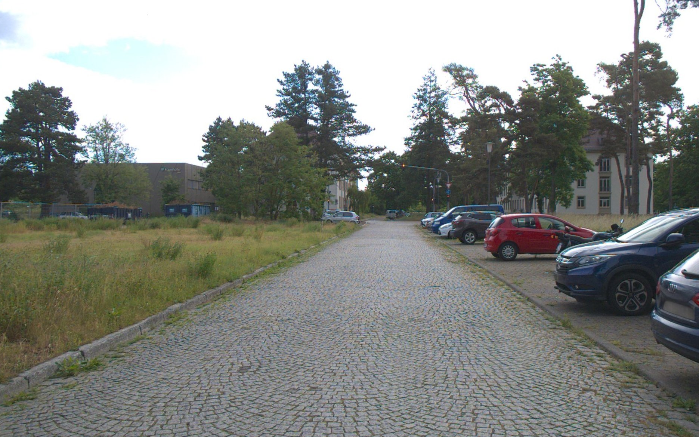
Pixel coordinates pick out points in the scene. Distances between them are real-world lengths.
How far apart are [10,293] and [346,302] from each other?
4.89 m

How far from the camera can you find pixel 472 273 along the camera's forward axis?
1523 cm

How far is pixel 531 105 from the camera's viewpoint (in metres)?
59.9

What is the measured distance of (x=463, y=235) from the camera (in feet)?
98.2

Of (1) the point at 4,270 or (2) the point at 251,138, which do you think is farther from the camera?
(2) the point at 251,138

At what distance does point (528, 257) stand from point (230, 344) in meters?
15.1

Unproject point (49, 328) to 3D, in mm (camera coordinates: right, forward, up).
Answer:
(-3592, 7270, -1250)

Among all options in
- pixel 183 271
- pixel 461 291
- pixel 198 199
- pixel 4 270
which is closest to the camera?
pixel 4 270

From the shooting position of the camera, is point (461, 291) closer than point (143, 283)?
No

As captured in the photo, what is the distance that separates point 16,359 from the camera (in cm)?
607

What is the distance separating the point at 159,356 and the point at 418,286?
6.50 meters

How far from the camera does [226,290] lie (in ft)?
40.7

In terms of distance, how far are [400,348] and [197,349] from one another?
2350mm

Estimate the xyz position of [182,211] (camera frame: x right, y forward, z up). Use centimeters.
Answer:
(-1509, 5467, 62)

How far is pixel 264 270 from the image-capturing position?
16.3m

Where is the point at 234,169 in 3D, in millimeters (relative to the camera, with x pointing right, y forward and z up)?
(-11372, 59524, 4623)

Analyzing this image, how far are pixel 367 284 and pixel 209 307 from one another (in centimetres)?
371

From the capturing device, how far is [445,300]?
33.7 ft

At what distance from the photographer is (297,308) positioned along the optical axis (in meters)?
9.65

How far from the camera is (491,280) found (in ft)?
45.5

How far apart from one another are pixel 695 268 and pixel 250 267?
1143 cm

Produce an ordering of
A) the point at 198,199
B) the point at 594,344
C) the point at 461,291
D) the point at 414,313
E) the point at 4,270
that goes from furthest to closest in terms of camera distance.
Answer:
the point at 198,199 → the point at 461,291 → the point at 4,270 → the point at 414,313 → the point at 594,344

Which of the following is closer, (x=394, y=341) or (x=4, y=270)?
(x=394, y=341)
